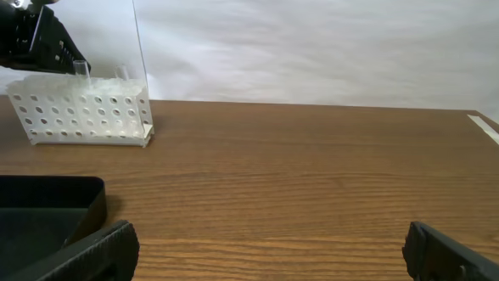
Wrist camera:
I wonder which is closer to the gripper fingertips, the translucent white rack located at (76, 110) or the tray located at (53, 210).
Answer: the tray
